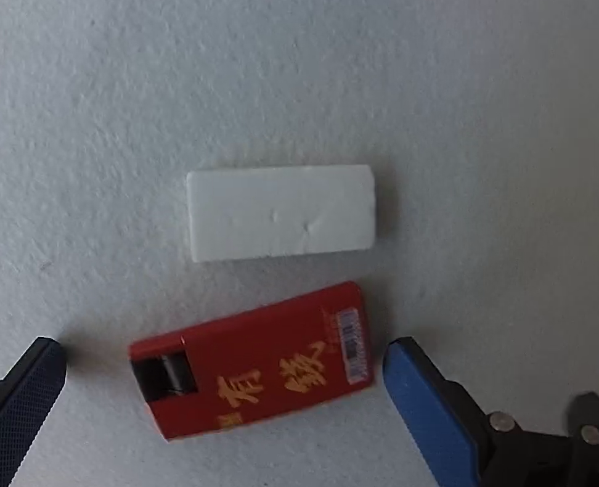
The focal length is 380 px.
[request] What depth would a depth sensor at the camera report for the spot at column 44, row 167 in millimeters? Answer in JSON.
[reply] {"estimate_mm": 86}
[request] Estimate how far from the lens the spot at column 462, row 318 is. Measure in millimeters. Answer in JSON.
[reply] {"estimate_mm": 129}
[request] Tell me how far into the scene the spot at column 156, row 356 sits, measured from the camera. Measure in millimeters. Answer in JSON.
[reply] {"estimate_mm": 98}
